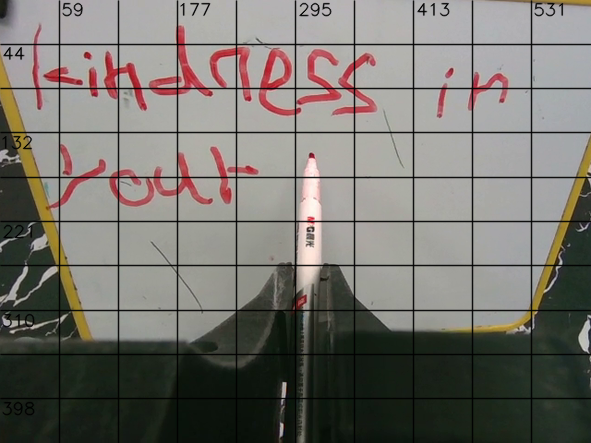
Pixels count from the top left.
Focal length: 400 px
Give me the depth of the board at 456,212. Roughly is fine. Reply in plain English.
It's 0.22 m away.
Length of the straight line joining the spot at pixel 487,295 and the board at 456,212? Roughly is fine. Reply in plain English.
Best guess: 0.07 m.
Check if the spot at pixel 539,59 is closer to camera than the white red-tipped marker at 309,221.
Nope.
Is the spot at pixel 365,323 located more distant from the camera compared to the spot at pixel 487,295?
Nope.
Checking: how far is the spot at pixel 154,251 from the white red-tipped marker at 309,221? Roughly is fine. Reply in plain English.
I'd say 0.11 m.
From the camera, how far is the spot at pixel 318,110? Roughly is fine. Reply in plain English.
The spot at pixel 318,110 sits about 0.19 m away.
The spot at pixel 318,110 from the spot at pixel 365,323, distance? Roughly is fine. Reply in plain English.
0.13 m
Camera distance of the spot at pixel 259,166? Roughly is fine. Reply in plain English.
Around 0.21 m.
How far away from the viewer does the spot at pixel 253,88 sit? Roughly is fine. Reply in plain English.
Around 0.19 m.
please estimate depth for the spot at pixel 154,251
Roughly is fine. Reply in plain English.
About 0.23 m from the camera.
